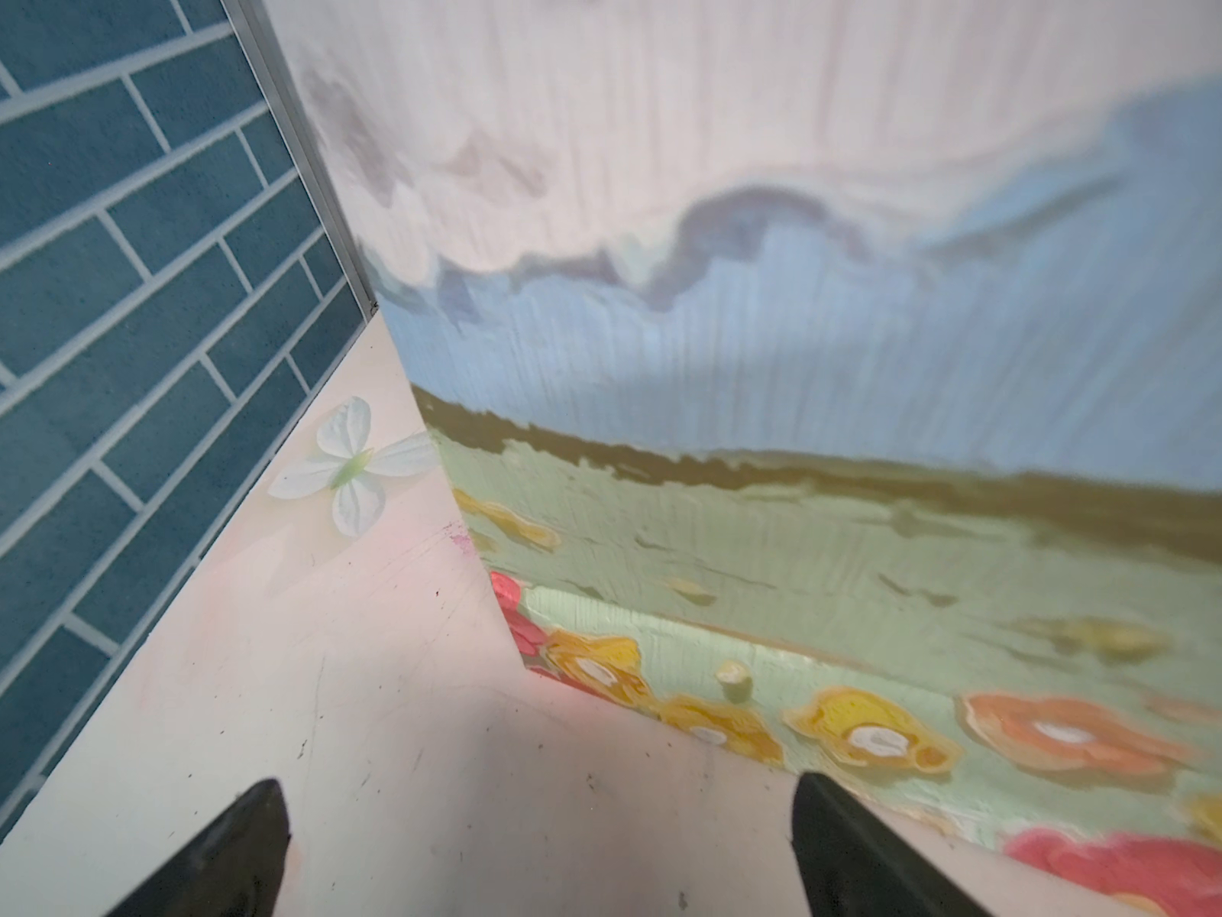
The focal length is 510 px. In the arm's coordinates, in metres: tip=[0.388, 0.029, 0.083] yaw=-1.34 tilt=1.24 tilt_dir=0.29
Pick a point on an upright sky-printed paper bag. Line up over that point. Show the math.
Upright sky-printed paper bag: at (814, 358)
Spot straight below the gripper: (575, 884)
Offset right in the image ≈ 0.046 m
Offset up in the image ≈ 0.026 m
Image right, in the arm's axes = (cos(yaw), sin(yaw)) = (cos(-1.34), sin(-1.34)) = (0.229, -0.973)
Image up, in the arm's axes = (-sin(yaw), cos(yaw)) = (0.973, 0.229)
Move = offset right × image right + offset up × image up = 0.046 × (0.229, -0.973) + 0.026 × (0.973, 0.229) = (0.036, -0.039) m
New position = tip + move = (0.388, 0.029) + (0.036, -0.039) = (0.424, -0.010) m
Distance to move = √(0.036² + (-0.039)²) = 0.053 m
Lined up already (within 0.02 m)? 0.053 ≥ 0.02, so no
